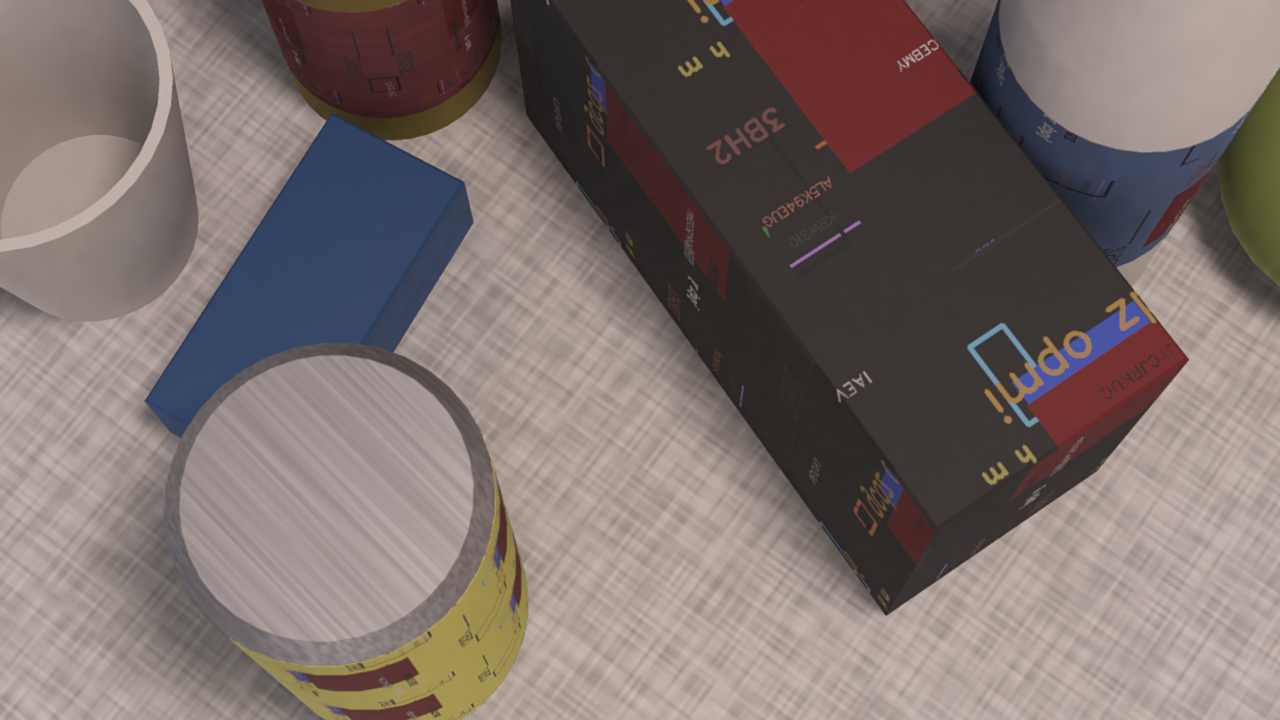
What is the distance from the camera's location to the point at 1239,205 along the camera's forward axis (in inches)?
20.19

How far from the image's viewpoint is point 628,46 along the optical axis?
18.14 inches

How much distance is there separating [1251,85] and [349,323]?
224 mm

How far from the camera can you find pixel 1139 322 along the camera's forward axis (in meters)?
0.441

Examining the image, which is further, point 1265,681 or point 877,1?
point 1265,681

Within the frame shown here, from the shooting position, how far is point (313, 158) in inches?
20.74

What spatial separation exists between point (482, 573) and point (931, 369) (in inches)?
4.14

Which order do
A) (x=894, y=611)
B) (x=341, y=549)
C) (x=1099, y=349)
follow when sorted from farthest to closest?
(x=894, y=611) → (x=1099, y=349) → (x=341, y=549)

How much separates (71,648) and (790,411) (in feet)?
0.631

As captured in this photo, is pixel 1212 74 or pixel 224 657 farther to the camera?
pixel 224 657

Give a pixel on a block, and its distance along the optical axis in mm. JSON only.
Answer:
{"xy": [324, 265], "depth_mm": 518}

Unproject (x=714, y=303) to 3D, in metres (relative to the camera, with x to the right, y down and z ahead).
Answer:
(0.018, -0.013, 0.489)

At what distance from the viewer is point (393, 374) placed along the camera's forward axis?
0.413m

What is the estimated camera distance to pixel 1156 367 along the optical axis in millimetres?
437

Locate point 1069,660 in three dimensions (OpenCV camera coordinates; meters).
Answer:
(0.108, 0.075, 0.517)

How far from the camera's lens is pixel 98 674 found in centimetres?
51.8

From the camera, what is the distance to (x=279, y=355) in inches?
16.45

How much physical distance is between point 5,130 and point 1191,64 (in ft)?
1.004
